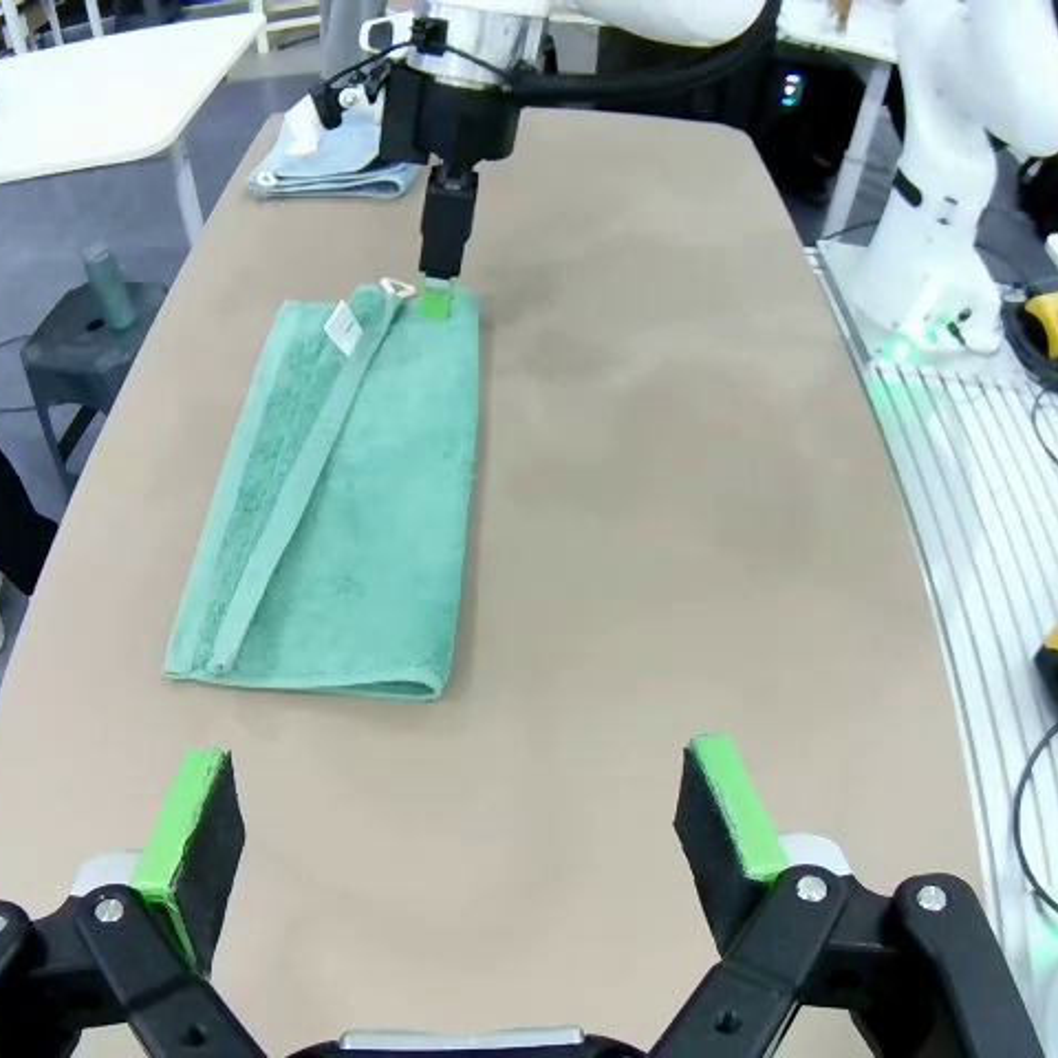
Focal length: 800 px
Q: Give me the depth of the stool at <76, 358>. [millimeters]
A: 1321 mm
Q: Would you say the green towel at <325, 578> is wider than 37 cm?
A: no
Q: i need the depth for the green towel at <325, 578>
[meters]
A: 0.489 m
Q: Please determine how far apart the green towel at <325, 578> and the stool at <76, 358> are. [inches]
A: 43.2 in
